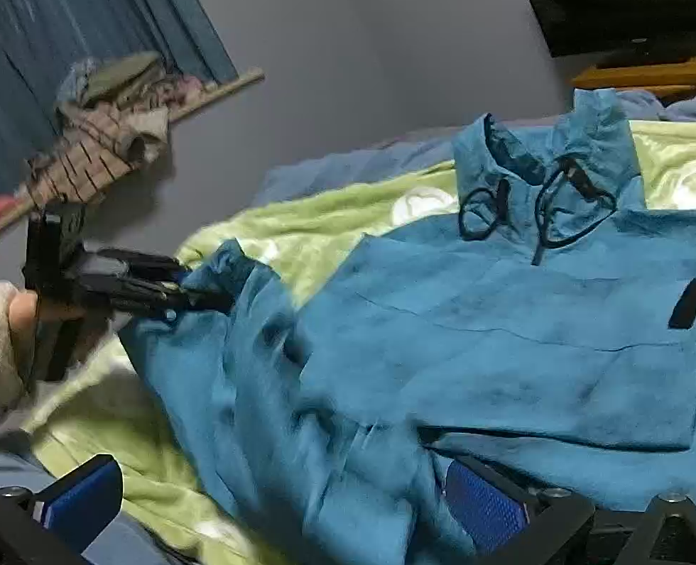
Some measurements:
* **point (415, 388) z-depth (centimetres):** 55
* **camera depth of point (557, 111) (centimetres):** 225
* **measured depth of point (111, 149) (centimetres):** 202
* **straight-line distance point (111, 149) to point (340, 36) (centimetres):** 148
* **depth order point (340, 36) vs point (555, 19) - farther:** point (340, 36)
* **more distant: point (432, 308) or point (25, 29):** point (25, 29)
